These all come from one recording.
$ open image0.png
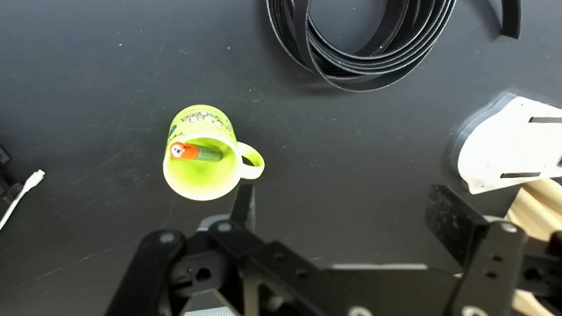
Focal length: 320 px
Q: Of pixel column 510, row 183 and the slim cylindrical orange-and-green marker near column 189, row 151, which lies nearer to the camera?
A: The slim cylindrical orange-and-green marker near column 189, row 151 is closer to the camera.
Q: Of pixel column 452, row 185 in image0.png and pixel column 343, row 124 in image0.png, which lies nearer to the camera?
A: Pixel column 343, row 124 in image0.png is closer.
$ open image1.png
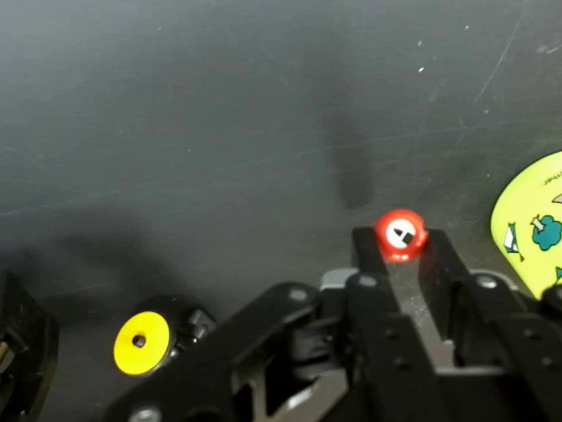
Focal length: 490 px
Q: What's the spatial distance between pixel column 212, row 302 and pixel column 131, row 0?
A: The distance is about 18.0 centimeters.
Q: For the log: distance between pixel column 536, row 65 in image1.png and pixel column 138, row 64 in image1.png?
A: It comes to 20.0 centimeters.
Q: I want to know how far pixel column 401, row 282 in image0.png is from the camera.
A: I'd estimate 9.1 centimeters.
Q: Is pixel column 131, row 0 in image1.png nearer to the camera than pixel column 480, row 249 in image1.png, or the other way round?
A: pixel column 131, row 0 in image1.png
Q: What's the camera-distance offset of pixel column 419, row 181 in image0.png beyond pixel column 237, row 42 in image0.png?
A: Looks like 19.5 centimeters.
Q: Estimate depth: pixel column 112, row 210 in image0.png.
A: Depth: 46.8 centimeters.
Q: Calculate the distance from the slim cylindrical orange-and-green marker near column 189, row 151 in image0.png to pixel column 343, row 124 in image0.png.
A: Roughly 25.0 centimeters.
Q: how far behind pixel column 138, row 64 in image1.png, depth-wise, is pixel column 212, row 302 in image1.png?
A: Depth difference is 9.0 centimeters.
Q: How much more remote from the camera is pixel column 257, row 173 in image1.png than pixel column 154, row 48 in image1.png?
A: About 4.3 centimeters further away.
